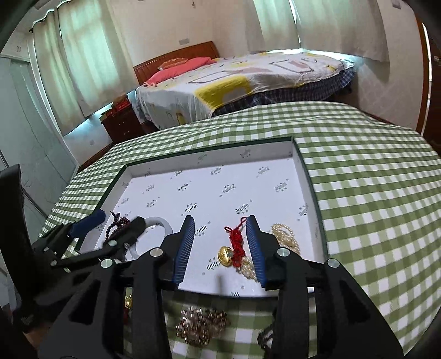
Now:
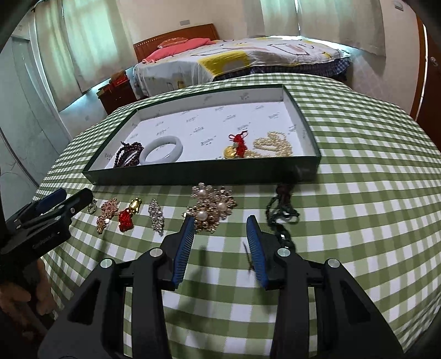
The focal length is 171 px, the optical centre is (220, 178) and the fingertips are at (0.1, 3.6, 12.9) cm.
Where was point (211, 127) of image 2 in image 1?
[205, 204]
